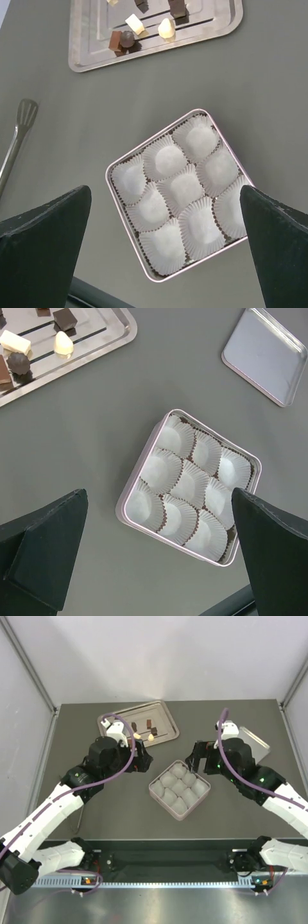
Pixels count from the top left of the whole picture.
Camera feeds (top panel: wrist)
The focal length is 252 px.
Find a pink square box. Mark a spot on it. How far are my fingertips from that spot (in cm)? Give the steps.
Where the fingertips would meet: pixel (164, 190), depth ≈ 14.9 cm
Pink square box: pixel (112, 192), depth ≈ 37.2 cm
Ahead = object depth - fingertip depth = 37.2 - 14.9 = 22.3 cm
Right of the fingertips ≈ -8.3 cm
Down from the fingertips ≈ 3.4 cm
Total distance = sqrt(ahead^2 + right^2 + down^2) = sqrt(22.3^2 + (-8.3)^2 + 3.4^2) = 24.0 cm
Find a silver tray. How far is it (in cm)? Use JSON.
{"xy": [152, 44], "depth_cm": 46.5}
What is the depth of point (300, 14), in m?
0.385
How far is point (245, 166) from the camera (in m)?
0.370
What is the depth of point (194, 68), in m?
0.428
